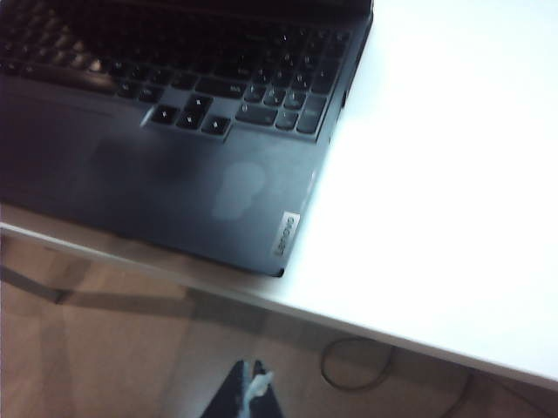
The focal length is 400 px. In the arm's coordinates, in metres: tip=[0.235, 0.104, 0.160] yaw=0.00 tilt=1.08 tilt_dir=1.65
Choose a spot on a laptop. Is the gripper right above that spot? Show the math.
Laptop: pixel (169, 124)
Going straight down, the gripper lands at: (303, 405)
Error right in the picture ≈ -0.096 m
Error up in the picture ≈ 0.182 m
Picture right, in the arm's axes = (cos(yaw), sin(yaw)) = (cos(0.00), sin(0.00)) = (1.000, 0.000)
Picture up, in the arm's axes = (-sin(yaw), cos(yaw)) = (0.000, 1.000)
Move = error right × picture right + error up × picture up = -0.096 × (1.000, 0.000) + 0.182 × (0.000, 1.000) = (-0.096, 0.182) m
Goal = tip + move = (0.235, 0.104) + (-0.096, 0.182) = (0.139, 0.286) m
Distance to move = √((-0.096)² + 0.182²) = 0.206 m
Lined up (within 0.02 m)? 0.206 ≥ 0.02, so no
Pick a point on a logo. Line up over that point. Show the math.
Logo: pixel (289, 222)
Going straight down, the gripper lands at: (303, 405)
Error right in the picture ≈ -0.006 m
Error up in the picture ≈ 0.099 m
Picture right, in the arm's axes = (cos(yaw), sin(yaw)) = (cos(0.00), sin(0.00)) = (1.000, 0.000)
Picture up, in the arm's axes = (-sin(yaw), cos(yaw)) = (0.000, 1.000)
Move = error right × picture right + error up × picture up = -0.006 × (1.000, 0.000) + 0.099 × (0.000, 1.000) = (-0.006, 0.099) m
Goal = tip + move = (0.235, 0.104) + (-0.006, 0.099) = (0.229, 0.203) m
Distance to move = √((-0.006)² + 0.099²) = 0.099 m
Already lined up (within 0.02 m)? 0.099 ≥ 0.02, so no
